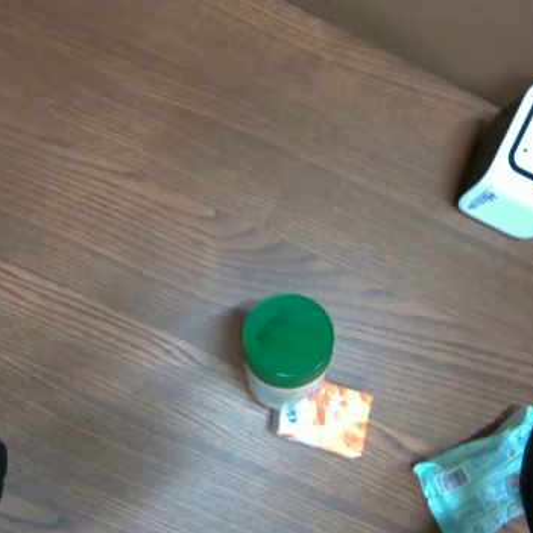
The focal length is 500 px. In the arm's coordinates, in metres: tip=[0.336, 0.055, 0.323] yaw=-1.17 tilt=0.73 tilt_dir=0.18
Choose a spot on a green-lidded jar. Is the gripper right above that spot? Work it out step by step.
Green-lidded jar: at (289, 328)
Going straight down, the gripper lands at: (161, 413)
Error right in the picture ≈ 0.084 m
Error up in the picture ≈ 0.061 m
Picture right, in the arm's axes = (cos(yaw), sin(yaw)) = (cos(-1.17), sin(-1.17)) = (0.390, -0.921)
Picture up, in the arm's axes = (-sin(yaw), cos(yaw)) = (0.921, 0.390)
Move = error right · picture right + error up · picture up = 0.084 · (0.390, -0.921) + 0.061 · (0.921, 0.390) = (0.089, -0.054) m
Target = tip + move = (0.336, 0.055) + (0.089, -0.054) = (0.425, 0.001) m
Distance to move = √(0.089² + (-0.054)²) = 0.104 m
Lined up (within 0.02 m)? 0.104 ≥ 0.02, so no
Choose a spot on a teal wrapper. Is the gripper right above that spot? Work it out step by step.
Teal wrapper: at (471, 477)
Going straight down, the gripper lands at: (161, 413)
Error right in the picture ≈ 0.275 m
Error up in the picture ≈ -0.055 m
Picture right, in the arm's axes = (cos(yaw), sin(yaw)) = (cos(-1.17), sin(-1.17)) = (0.390, -0.921)
Picture up, in the arm's axes = (-sin(yaw), cos(yaw)) = (0.921, 0.390)
Move = error right · picture right + error up · picture up = 0.275 · (0.390, -0.921) + (-0.055) · (0.921, 0.390) = (0.057, -0.275) m
Target = tip + move = (0.336, 0.055) + (0.057, -0.275) = (0.393, -0.220) m
Distance to move = √(0.057² + (-0.275)²) = 0.281 m
Lined up (within 0.02 m)? 0.281 ≥ 0.02, so no
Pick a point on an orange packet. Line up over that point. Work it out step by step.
Orange packet: at (322, 419)
Going straight down, the gripper lands at: (161, 413)
Error right in the picture ≈ 0.130 m
Error up in the picture ≈ -0.004 m
Picture right, in the arm's axes = (cos(yaw), sin(yaw)) = (cos(-1.17), sin(-1.17)) = (0.390, -0.921)
Picture up, in the arm's axes = (-sin(yaw), cos(yaw)) = (0.921, 0.390)
Move = error right · picture right + error up · picture up = 0.130 · (0.390, -0.921) + (-0.004) · (0.921, 0.390) = (0.047, -0.121) m
Target = tip + move = (0.336, 0.055) + (0.047, -0.121) = (0.383, -0.066) m
Distance to move = √(0.047² + (-0.121)²) = 0.130 m
Lined up to begin with (within 0.02 m)? 0.130 ≥ 0.02, so no
